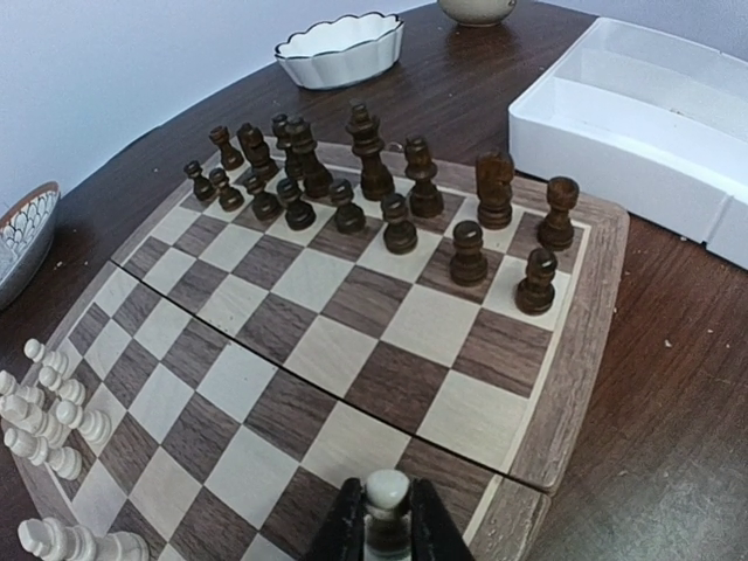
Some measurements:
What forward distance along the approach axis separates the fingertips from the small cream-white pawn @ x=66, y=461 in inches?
1.0 inches
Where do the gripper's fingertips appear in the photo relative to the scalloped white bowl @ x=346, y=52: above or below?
Below
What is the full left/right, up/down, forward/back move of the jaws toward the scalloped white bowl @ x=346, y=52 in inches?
Left by 1.6 inches, up by 6.2 inches, forward by 12.5 inches
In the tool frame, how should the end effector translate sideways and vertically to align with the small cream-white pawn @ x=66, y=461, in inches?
Left by 6.1 inches, down by 1.7 inches
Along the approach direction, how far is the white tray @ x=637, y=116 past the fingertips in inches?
7.3 inches
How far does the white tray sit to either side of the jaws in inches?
Right by 6.7 inches
